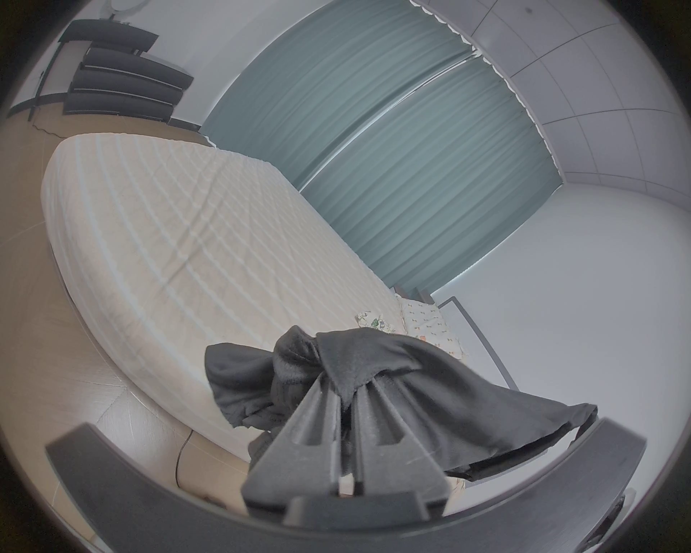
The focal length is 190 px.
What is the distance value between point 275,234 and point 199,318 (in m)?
0.503

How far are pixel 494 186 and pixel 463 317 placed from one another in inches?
54.54

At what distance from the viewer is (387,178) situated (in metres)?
1.620

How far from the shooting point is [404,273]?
199.2cm

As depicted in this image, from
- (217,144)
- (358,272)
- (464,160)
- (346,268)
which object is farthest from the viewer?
(217,144)

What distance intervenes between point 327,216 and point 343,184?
354 mm

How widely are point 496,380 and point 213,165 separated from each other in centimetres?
188.0

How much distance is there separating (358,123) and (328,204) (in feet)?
2.737

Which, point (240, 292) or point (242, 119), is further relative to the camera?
point (242, 119)

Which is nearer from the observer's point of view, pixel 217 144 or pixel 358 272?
pixel 358 272

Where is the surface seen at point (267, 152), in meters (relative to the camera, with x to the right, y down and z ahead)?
(-0.791, -1.271, 1.610)

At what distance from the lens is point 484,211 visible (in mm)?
1606

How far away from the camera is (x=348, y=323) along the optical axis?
76.5 cm

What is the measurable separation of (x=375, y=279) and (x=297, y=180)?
1.229m

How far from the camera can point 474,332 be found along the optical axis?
1.216m

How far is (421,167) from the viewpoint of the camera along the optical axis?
1534 millimetres

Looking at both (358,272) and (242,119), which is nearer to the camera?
(358,272)

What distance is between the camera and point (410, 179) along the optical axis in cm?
159.5

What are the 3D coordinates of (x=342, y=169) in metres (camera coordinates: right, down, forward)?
(-0.028, -1.018, 1.630)

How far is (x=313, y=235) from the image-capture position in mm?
1086

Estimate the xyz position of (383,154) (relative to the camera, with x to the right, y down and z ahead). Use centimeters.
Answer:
(35.8, -113.4, 153.3)

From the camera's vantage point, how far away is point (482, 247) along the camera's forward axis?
1.756 meters

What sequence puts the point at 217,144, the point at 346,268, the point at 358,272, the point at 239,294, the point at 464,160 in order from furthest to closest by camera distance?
the point at 217,144 > the point at 464,160 > the point at 358,272 > the point at 346,268 > the point at 239,294
